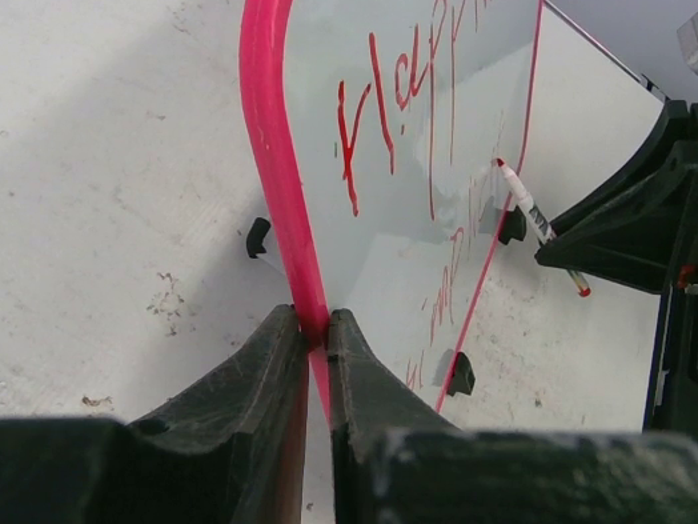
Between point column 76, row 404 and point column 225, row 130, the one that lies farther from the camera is point column 225, row 130.
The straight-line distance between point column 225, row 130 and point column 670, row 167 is 27.0 centimetres.
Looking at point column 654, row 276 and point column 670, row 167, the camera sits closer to point column 670, row 167.
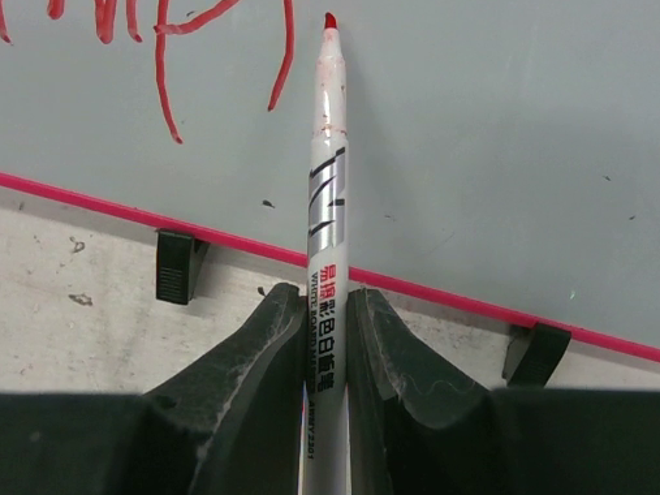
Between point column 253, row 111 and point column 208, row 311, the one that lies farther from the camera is point column 208, row 311.
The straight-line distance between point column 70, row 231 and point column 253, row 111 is 12.0 centimetres.
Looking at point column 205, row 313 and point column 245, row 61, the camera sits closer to point column 245, row 61.
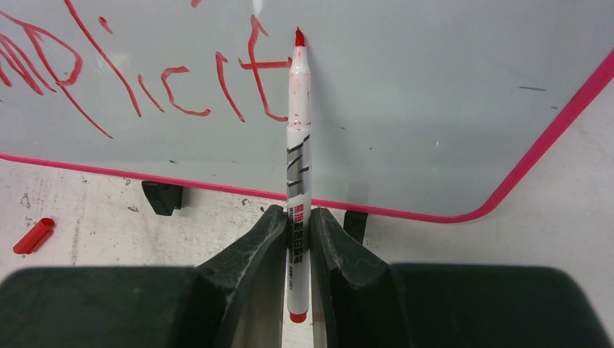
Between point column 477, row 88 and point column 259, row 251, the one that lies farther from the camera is point column 477, row 88.
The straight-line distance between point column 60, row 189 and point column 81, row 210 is 3.1 centimetres.
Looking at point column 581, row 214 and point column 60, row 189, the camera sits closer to point column 581, row 214.
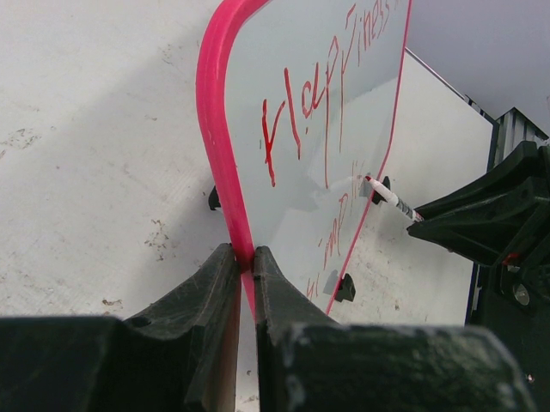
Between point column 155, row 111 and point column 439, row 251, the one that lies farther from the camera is point column 439, row 251.
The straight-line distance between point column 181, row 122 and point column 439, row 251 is 35.2 centimetres.
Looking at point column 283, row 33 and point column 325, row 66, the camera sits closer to point column 283, row 33.
